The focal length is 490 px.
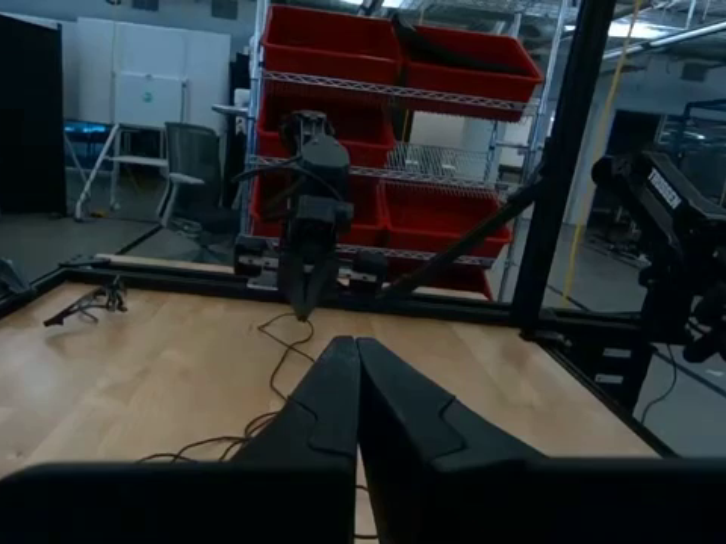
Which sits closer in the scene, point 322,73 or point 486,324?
point 486,324

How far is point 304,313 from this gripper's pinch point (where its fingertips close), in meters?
0.442

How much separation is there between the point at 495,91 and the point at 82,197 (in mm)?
3636

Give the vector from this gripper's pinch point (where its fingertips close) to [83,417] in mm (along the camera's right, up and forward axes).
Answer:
(-241, -106, 290)

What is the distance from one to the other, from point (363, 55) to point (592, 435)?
159.5 cm

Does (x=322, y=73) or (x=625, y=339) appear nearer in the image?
(x=625, y=339)

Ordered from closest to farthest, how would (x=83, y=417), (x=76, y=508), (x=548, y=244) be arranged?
(x=76, y=508) → (x=83, y=417) → (x=548, y=244)

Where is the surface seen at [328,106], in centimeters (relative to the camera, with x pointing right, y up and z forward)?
(-12.9, 61.5, 182.0)

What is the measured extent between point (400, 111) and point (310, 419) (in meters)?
1.852

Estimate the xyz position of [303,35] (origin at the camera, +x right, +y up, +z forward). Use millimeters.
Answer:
(-214, 841, 1728)

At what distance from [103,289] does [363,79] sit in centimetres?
132.2

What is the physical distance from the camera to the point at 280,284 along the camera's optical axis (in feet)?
1.928

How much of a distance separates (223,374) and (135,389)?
0.299 ft

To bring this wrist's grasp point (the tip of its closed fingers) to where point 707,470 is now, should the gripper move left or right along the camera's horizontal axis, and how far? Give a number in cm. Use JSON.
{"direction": "right", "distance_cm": 2.6}

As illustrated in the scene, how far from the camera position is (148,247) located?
11.029ft

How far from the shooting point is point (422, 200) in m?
2.022

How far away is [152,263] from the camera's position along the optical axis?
826mm

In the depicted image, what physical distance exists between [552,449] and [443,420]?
0.452 m

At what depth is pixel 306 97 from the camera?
5.939ft

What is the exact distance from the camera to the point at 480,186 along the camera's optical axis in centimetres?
198.3

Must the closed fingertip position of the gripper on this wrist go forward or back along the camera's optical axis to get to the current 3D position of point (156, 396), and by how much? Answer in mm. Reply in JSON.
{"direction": "forward", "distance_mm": 341}

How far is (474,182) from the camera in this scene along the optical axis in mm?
1978

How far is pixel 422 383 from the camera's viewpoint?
0.271 ft

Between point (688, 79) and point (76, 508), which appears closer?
point (76, 508)

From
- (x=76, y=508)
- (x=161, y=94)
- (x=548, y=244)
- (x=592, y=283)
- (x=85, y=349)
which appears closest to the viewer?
(x=76, y=508)

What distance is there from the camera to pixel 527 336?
2.436 feet

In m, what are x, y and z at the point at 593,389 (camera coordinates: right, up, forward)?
(0.270, -0.138, 0.599)
